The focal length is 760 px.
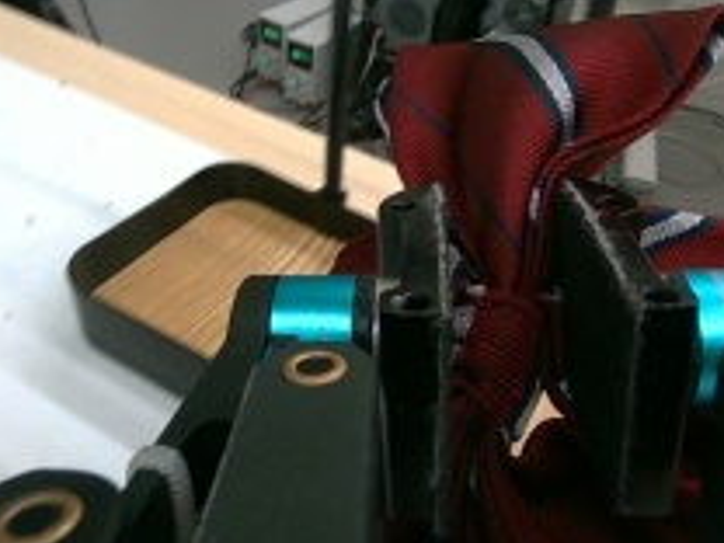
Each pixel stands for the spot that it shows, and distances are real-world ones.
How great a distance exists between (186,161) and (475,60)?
0.28 meters

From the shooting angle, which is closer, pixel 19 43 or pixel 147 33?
pixel 19 43

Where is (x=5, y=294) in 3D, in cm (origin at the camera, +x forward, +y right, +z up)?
(31.0, -13.9, -0.8)

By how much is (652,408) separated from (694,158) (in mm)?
1785

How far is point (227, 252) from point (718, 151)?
1.68 metres

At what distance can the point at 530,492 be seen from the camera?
0.10 meters

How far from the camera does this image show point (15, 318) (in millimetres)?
300

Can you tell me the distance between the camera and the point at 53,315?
0.30m

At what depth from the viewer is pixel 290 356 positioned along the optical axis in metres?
0.07

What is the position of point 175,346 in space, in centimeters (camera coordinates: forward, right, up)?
(25.8, -6.1, -2.4)

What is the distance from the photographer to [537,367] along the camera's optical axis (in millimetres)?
104

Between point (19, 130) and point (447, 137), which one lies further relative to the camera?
point (19, 130)

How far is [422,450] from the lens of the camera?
0.262 feet

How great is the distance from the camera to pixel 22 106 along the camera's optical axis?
411 millimetres

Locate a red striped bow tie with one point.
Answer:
(558,99)

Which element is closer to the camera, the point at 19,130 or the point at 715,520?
the point at 715,520

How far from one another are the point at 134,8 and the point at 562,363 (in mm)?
2102

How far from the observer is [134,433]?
26.6 cm
